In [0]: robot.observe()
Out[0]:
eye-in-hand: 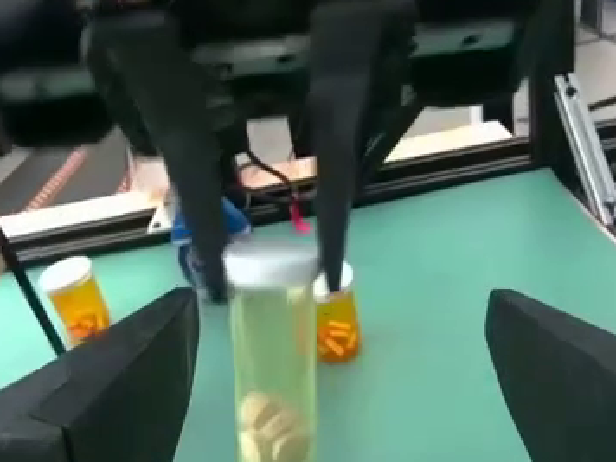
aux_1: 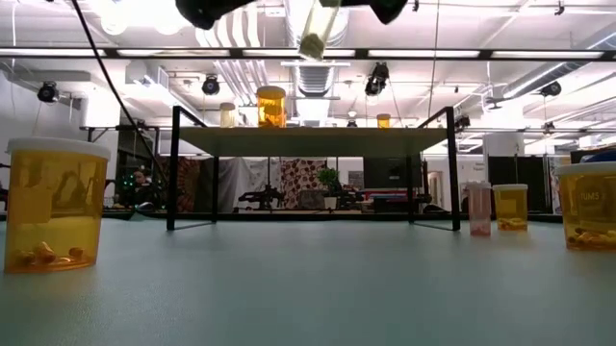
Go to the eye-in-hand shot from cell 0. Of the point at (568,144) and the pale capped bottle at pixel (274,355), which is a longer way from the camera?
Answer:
The point at (568,144).
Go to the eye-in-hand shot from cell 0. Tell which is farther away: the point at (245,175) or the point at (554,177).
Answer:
The point at (245,175).
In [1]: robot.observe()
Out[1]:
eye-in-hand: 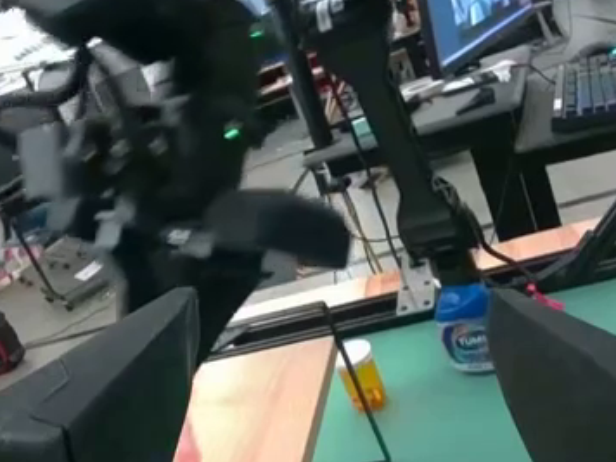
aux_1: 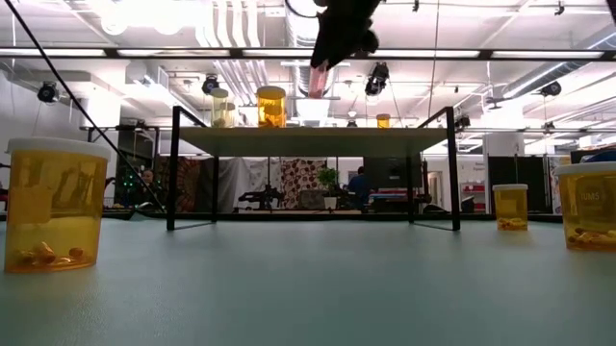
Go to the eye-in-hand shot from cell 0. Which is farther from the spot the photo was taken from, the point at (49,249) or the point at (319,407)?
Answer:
The point at (49,249).
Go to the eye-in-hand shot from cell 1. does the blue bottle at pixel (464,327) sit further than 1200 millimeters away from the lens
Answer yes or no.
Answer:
No.
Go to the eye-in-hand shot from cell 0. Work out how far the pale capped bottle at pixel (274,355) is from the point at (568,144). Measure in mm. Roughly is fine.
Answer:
510 millimeters.
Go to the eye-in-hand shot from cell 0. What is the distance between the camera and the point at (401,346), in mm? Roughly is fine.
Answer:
416 millimeters.
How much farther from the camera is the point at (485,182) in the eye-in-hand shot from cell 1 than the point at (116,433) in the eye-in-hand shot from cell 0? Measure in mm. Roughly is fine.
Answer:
1036 millimeters.
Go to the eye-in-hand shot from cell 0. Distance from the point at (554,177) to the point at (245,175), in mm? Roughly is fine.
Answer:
342 millimeters.
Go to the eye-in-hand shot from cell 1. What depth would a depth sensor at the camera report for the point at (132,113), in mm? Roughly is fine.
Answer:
255 millimeters.
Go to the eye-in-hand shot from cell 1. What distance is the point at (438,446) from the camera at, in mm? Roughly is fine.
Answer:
524 millimeters.
